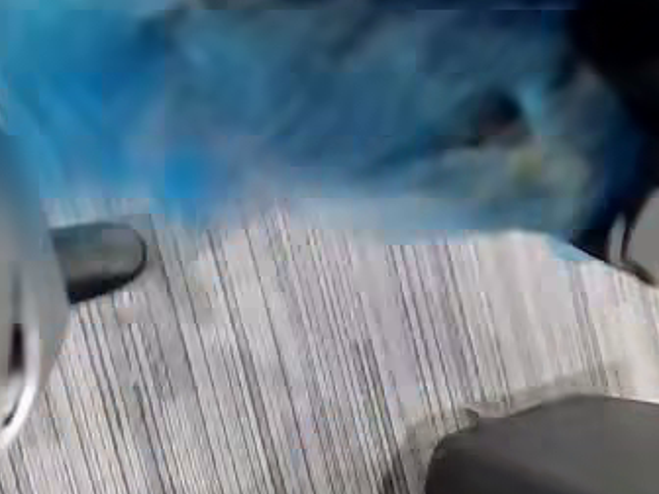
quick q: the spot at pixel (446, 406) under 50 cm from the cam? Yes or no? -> no
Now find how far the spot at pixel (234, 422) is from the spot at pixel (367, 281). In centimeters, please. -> 19.6 cm
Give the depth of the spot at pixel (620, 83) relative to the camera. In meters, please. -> 0.067 m
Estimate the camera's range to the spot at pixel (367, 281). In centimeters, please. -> 65.6 cm
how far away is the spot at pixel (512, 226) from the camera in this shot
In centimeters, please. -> 9.7 cm
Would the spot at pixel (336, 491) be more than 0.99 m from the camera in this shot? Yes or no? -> no
